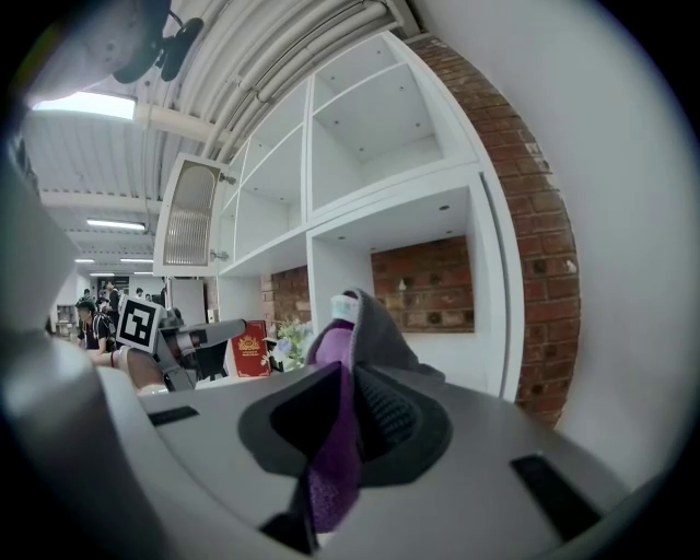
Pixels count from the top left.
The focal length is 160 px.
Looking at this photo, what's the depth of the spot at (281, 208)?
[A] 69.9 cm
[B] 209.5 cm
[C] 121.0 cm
A
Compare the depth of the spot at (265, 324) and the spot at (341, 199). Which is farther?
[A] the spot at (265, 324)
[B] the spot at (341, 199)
A
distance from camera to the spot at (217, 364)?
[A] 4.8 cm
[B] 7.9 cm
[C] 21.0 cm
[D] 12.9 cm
C
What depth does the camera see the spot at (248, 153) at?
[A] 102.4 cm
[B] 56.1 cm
B
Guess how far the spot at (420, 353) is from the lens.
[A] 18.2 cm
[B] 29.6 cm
B
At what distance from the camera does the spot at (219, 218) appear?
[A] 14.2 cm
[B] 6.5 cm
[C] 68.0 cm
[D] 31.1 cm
C
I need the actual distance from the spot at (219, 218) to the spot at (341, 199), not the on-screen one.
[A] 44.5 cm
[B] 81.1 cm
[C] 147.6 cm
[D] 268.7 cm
B
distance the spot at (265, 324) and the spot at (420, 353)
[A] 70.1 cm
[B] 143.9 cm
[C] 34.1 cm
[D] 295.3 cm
A
